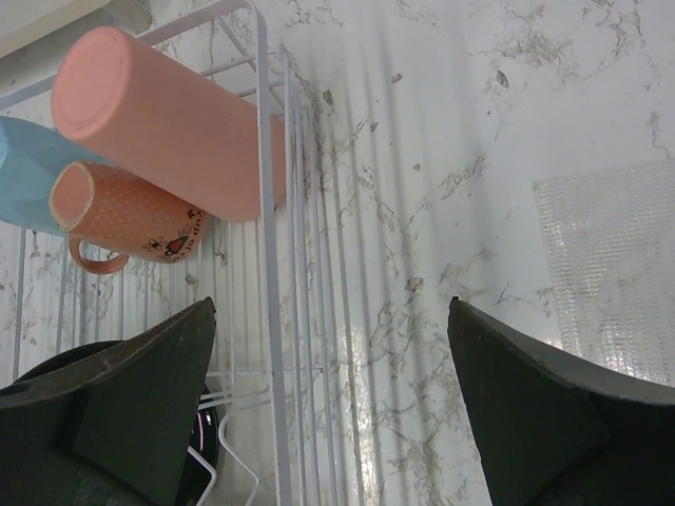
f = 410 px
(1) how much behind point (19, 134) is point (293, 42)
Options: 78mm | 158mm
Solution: 78mm
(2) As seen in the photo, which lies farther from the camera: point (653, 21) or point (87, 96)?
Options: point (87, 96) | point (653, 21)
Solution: point (653, 21)
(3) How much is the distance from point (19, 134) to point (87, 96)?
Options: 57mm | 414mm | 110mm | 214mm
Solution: 110mm
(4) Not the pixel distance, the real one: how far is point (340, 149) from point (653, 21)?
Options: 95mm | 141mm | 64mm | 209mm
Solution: 209mm
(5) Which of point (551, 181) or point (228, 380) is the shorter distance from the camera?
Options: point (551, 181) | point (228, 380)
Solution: point (551, 181)
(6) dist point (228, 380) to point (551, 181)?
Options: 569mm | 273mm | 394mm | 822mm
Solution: 273mm
